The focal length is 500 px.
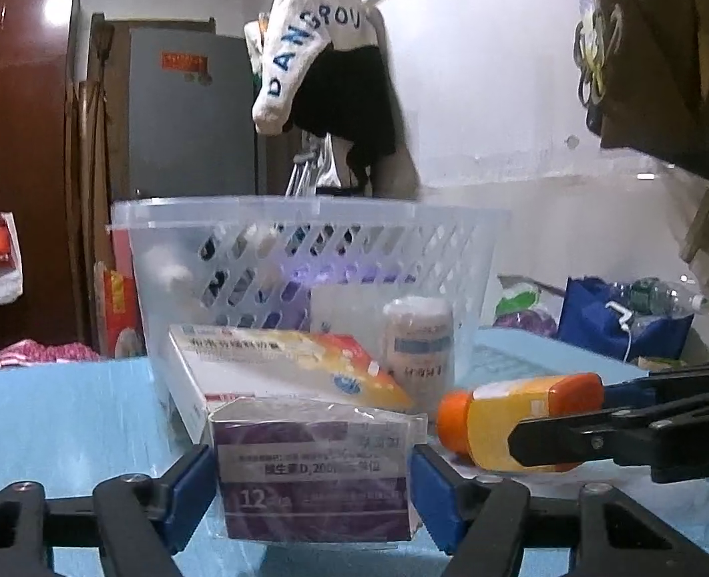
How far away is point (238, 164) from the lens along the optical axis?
108.53 inches

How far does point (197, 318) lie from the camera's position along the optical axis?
27.3 centimetres

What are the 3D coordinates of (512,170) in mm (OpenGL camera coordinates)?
(379, 286, -1135)

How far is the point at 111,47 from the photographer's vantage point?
2.446 meters

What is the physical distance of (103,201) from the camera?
2424 mm

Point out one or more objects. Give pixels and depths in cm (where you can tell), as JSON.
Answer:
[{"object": "white gauze roll", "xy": [418, 345], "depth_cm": 28.1}, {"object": "clear plastic basket", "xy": [310, 262]}, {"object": "blue table", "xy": [43, 436], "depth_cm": 23.8}]

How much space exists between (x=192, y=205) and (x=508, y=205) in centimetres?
102.6

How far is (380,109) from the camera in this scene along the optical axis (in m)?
1.502

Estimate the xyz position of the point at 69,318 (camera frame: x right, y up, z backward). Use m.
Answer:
(-1.359, -0.118, -2.106)

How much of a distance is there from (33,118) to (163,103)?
2.490 feet

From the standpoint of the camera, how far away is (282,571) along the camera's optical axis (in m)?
0.155

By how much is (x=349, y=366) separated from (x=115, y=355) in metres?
2.423

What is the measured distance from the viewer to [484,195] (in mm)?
1232

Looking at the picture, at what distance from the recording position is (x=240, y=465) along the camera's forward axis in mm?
141

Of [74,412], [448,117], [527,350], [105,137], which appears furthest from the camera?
[105,137]

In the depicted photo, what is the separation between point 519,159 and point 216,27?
2.457 m

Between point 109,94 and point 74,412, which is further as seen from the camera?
point 109,94

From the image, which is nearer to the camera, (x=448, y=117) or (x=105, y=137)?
(x=448, y=117)
